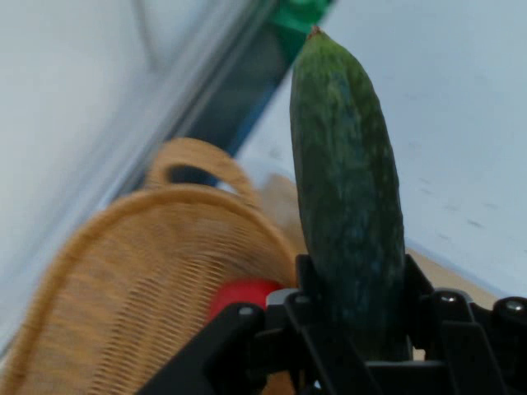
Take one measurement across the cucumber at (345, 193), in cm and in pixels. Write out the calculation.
Real size ~ 3.2 cm
Endpoints: (298, 199), (398, 187)
Size in the image = sqrt((398 - 298)**2 + (199 - 187)**2) = 101 px
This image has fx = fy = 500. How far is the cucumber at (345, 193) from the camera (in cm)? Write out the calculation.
Depth = focal length * real size / size in the image = 500 * 3.2 / 101 = 15.8 cm
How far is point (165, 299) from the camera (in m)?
0.495
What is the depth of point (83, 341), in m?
0.485
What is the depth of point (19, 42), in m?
0.488
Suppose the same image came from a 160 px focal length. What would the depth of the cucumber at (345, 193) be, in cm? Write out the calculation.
Depth = focal length * real size / size in the image = 160 * 3.2 / 101 = 5.1 cm
